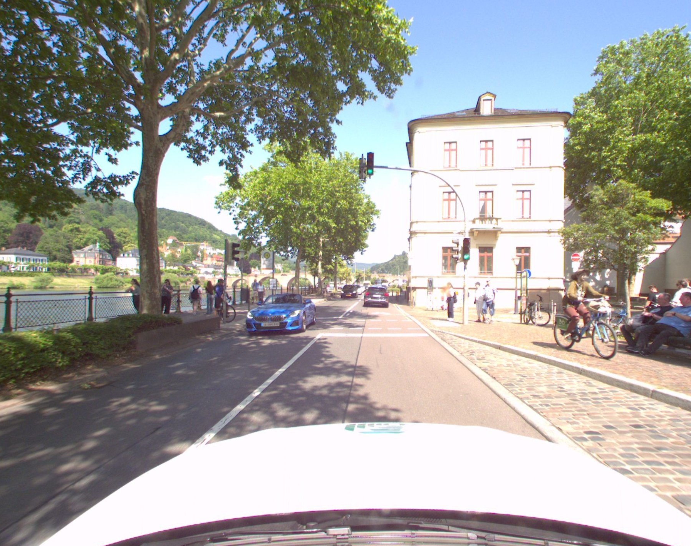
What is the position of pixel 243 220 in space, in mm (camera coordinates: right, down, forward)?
(-8556, -4412, 32751)

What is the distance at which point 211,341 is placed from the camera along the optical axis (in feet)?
36.4

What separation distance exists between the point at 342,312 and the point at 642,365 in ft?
52.1

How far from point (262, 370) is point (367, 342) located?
12.4ft

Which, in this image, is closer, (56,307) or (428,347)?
(428,347)

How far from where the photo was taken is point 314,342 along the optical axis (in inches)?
398

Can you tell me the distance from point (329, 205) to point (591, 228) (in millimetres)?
21021

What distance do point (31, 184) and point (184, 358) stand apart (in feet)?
25.9

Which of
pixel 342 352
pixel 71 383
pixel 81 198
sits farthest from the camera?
pixel 81 198

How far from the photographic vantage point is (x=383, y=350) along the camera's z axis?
8682 mm

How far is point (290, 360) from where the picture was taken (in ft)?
25.0

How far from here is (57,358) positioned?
6.66 m

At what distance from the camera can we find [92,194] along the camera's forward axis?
13.5m

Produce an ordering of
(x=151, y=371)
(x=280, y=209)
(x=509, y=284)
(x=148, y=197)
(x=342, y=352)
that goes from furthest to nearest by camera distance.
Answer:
(x=280, y=209) > (x=509, y=284) > (x=148, y=197) > (x=342, y=352) > (x=151, y=371)

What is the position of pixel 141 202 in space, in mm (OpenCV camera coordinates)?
(-5567, -1908, 10781)

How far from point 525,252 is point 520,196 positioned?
4026 millimetres

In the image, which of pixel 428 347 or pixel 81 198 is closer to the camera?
pixel 428 347

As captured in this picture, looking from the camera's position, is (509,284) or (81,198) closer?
(81,198)

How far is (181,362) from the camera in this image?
8040mm

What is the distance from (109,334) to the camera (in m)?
7.90

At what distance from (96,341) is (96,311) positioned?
694 cm

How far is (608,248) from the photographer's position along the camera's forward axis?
37.5 ft

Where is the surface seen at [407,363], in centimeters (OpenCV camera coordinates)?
(123, 174, 717)
